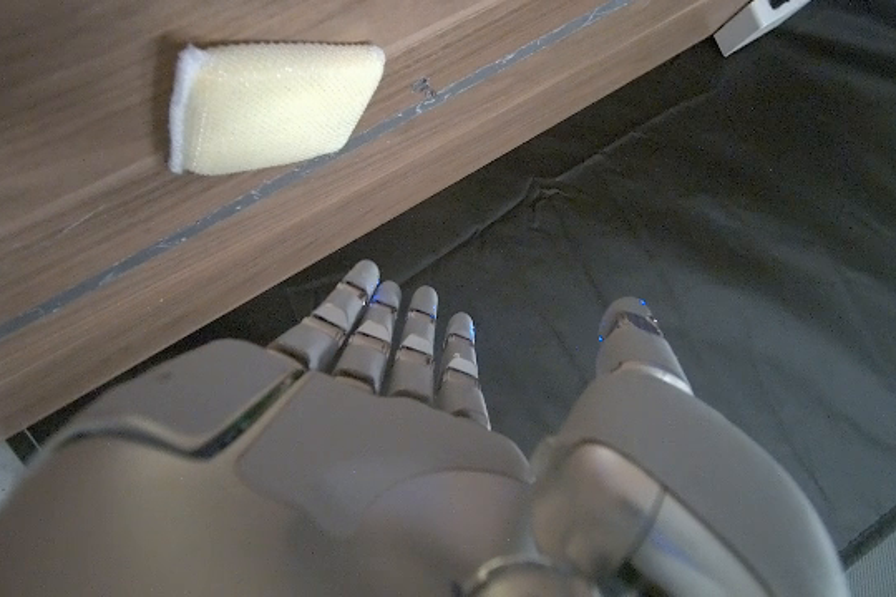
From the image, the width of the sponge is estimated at 6.3 centimeters.
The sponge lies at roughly 17.8 centimeters from the camera.
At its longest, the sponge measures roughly 10.2 centimeters.
